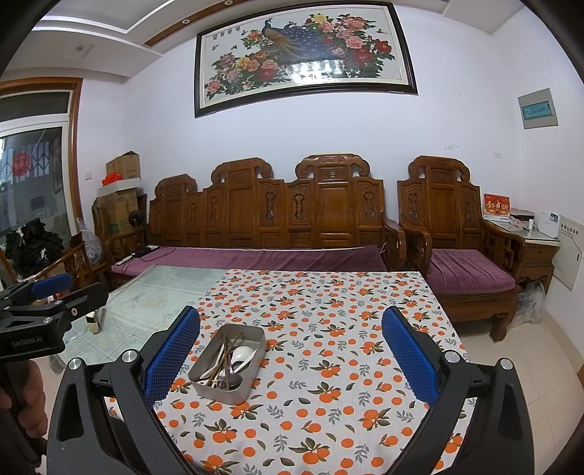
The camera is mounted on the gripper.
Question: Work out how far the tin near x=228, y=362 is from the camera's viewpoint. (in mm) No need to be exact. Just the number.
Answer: 462

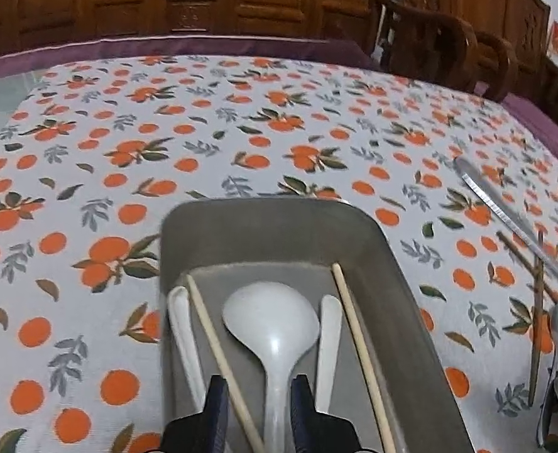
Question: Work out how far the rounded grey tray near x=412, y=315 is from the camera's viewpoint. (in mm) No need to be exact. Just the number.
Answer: 182

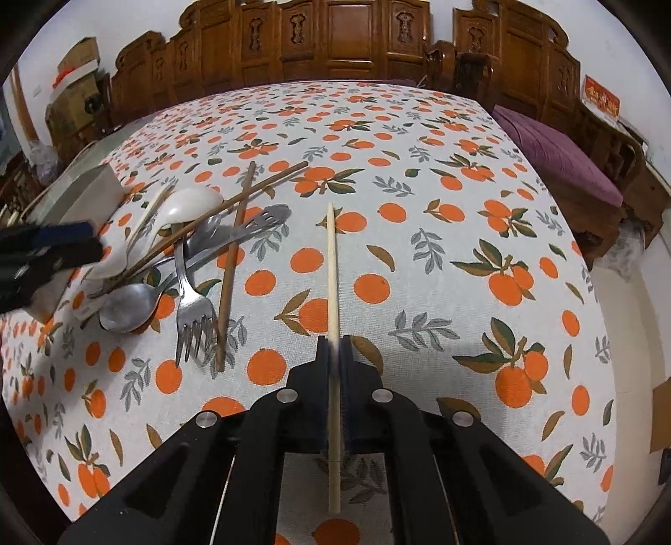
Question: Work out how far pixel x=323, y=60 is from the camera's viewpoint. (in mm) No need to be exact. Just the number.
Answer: 844

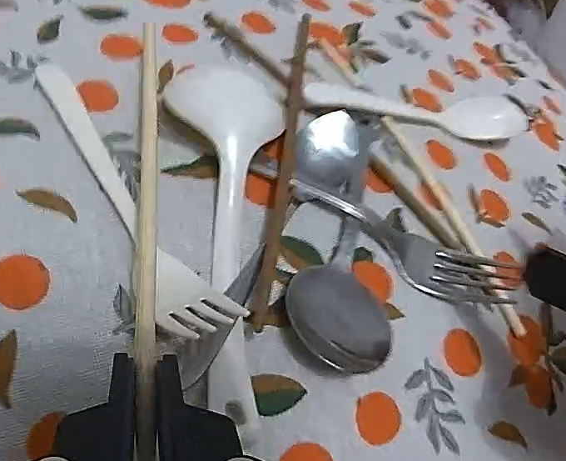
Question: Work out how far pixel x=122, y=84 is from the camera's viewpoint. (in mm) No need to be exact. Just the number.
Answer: 219

